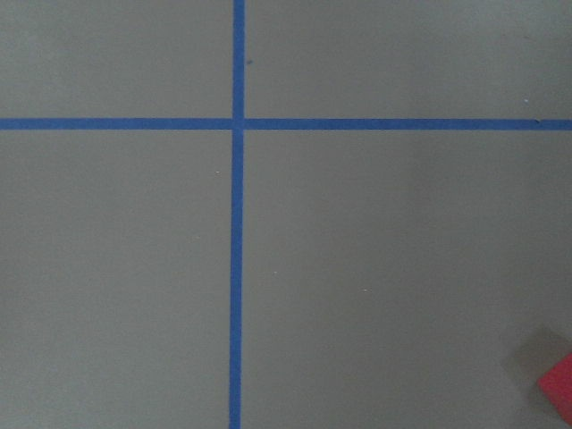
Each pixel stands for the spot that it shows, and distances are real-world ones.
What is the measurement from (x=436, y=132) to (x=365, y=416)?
0.851 ft

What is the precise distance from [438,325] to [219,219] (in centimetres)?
21.7

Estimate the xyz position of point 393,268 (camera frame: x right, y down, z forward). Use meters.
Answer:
(0.095, 0.046, 0.368)

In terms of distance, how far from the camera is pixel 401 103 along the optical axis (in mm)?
366

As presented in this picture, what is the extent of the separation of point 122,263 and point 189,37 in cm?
19.4

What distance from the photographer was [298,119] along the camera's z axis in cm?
35.5

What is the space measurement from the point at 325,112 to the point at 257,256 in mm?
137

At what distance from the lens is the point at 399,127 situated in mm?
367

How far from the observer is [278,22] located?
35.2cm

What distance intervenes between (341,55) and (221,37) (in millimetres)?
104

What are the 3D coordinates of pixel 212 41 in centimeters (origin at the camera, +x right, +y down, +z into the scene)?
(-6.1, -14.6, 34.6)

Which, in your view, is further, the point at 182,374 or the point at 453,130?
the point at 453,130

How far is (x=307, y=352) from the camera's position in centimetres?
36.0

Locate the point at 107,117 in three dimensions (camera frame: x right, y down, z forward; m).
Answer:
(-0.145, -0.080, 0.337)

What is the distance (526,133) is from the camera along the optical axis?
38.0 cm

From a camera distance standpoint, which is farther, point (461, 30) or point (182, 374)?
point (461, 30)

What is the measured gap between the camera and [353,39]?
0.361 meters

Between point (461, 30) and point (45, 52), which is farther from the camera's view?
point (461, 30)

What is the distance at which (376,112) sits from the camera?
14.32 inches

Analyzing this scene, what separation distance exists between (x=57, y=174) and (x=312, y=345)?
0.254 meters

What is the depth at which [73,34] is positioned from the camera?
333mm
